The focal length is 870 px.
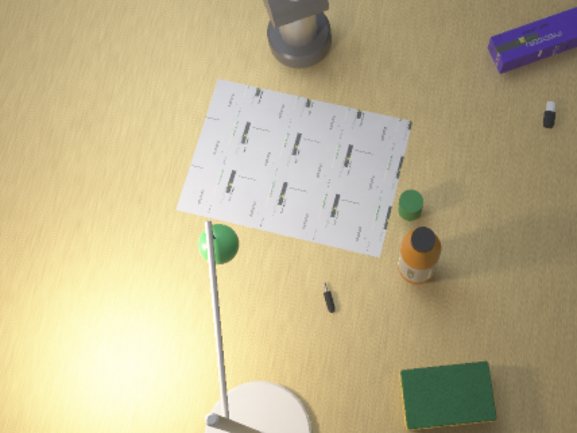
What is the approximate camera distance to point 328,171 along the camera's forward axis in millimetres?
1239

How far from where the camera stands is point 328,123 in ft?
4.135

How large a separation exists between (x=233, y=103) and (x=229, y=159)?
89 millimetres

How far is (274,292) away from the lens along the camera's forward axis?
119.7 cm

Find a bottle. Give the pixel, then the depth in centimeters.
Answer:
(419, 255), 106.5 centimeters

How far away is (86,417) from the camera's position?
1172 mm

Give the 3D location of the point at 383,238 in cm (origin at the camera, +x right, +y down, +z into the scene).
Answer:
(13.3, 3.0, 120.4)

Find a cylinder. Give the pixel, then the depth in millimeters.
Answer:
[410,205], 1172 millimeters

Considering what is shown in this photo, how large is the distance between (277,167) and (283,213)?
70mm

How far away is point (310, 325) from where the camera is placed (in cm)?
117.9

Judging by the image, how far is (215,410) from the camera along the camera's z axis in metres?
1.145

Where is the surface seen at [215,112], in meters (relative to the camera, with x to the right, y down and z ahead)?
(-0.108, -0.153, 1.280)

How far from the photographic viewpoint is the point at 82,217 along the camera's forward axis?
1252mm

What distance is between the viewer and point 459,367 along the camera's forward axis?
3.633 feet
